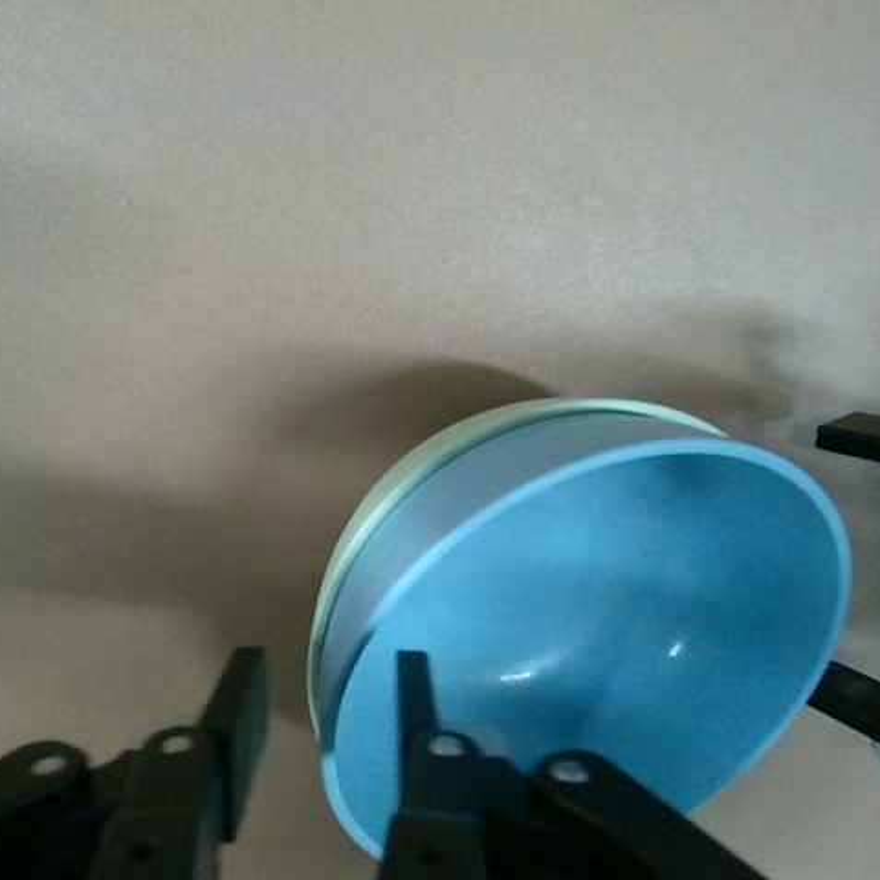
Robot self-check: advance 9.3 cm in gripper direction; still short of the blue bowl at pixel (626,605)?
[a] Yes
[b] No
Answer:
b
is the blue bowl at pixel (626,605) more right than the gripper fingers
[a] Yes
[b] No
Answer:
a
